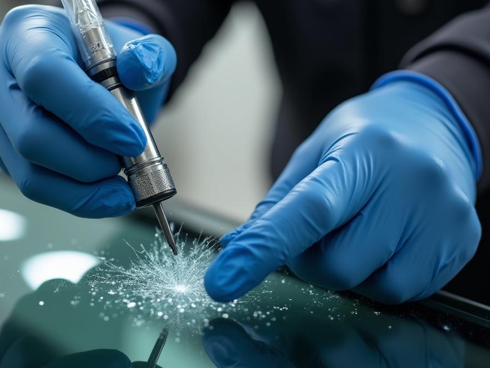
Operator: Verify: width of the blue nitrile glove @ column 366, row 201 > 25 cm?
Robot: no
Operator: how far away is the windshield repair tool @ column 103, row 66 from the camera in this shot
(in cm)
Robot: 49.4 cm
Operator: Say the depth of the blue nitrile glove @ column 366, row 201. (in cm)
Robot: 47.8 cm
